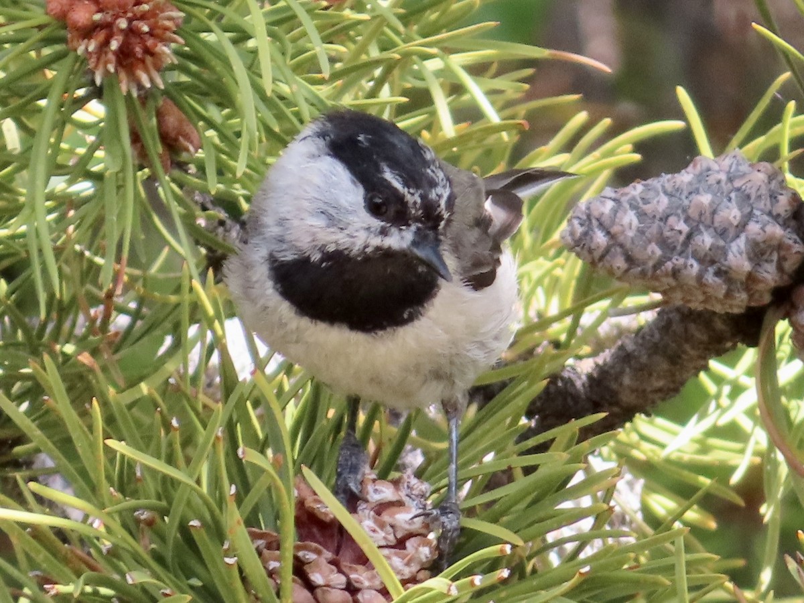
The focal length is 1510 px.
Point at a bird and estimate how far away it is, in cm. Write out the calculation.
Pixel: (381, 273)
Edge pixels: (339, 108), (451, 549)
Apparent size = sqrt((451 - 339)^2 + (549 - 108)^2) = 455 px
Actual size: about 8.7 cm
Depth = focal length * actual size / apparent size = 1510 * 8.7 / 455 = 28.9 cm
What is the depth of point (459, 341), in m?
0.289
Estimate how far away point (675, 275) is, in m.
0.236
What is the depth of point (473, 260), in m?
0.311
